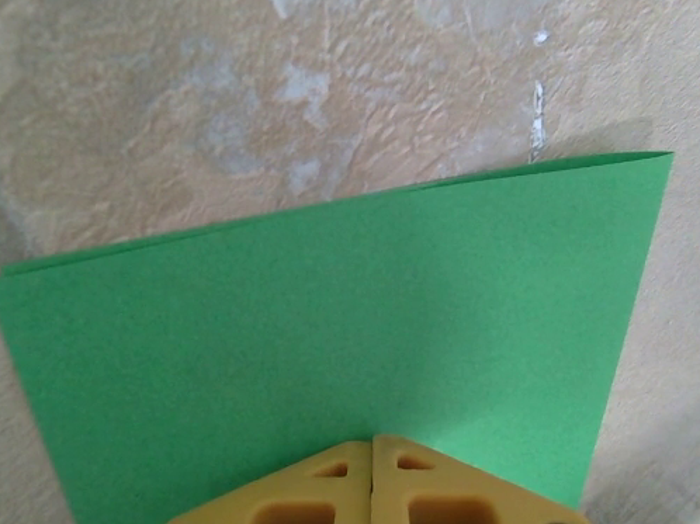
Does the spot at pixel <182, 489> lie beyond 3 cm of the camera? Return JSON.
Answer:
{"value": true}
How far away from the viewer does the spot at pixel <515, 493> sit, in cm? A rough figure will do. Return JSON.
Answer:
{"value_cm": 7}
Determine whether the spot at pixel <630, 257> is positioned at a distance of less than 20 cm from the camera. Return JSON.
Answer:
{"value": true}
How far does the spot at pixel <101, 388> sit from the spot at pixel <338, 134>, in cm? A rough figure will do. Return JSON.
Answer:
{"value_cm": 4}
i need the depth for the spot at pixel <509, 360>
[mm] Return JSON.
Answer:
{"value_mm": 96}
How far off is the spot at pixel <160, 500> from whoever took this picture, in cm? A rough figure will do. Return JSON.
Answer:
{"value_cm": 8}
